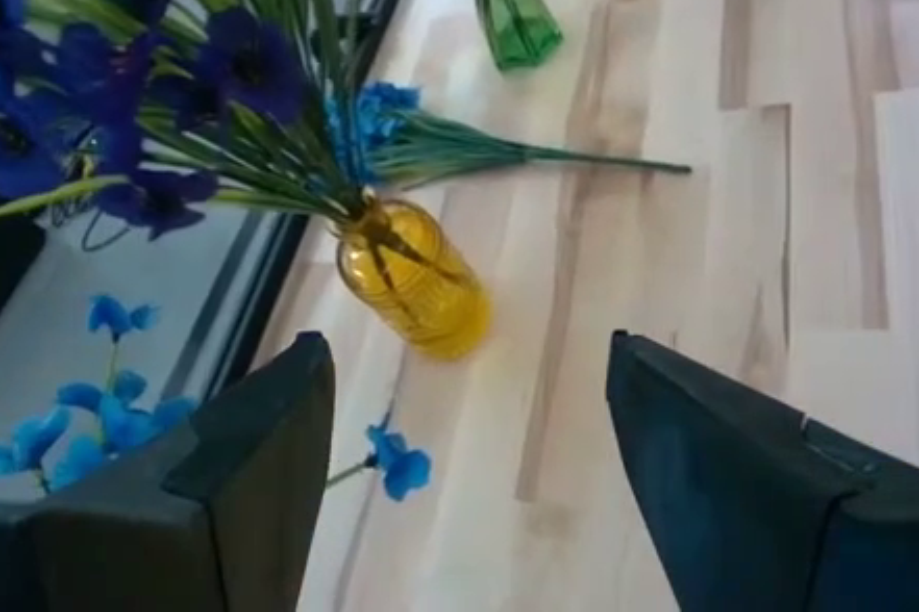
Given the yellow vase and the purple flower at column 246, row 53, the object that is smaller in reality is the purple flower.
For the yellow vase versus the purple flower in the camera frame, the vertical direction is down.
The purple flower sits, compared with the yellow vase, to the left in the photo.
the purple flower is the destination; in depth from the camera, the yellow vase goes closer
